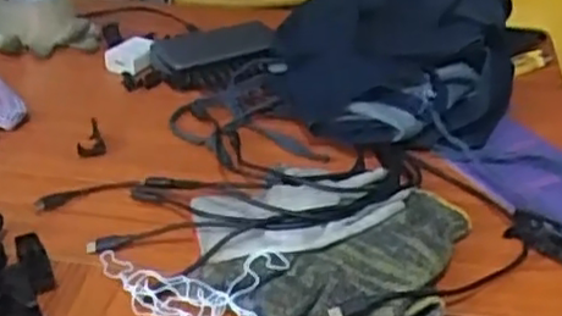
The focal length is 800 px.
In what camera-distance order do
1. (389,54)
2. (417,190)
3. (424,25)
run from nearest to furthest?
(417,190)
(389,54)
(424,25)

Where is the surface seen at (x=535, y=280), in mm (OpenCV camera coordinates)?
(171, 82, 557)

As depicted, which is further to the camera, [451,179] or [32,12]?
[32,12]

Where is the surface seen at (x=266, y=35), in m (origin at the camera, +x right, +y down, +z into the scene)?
(-0.015, -0.127, 0.825)

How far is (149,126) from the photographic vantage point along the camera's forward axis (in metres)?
0.718

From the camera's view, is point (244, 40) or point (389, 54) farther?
point (244, 40)

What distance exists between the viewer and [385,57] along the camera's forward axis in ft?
2.408

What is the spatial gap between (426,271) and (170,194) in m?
0.202

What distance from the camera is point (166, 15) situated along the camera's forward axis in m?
0.876

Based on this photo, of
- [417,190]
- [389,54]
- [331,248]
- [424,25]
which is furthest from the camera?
[424,25]

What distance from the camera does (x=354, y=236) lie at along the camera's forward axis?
1.824ft

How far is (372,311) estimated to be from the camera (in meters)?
0.502

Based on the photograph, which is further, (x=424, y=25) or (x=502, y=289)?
(x=424, y=25)

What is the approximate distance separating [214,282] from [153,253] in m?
0.069

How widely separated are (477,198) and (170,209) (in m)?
0.234

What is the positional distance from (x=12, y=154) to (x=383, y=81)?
329 millimetres

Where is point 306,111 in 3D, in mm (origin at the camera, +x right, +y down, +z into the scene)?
(22, -42, 718)

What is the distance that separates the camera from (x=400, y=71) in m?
0.725

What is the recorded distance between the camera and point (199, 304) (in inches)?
19.92

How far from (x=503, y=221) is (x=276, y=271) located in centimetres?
18.7

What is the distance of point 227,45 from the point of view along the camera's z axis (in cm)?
81.9

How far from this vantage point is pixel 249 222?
0.562 meters

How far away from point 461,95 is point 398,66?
0.211 ft
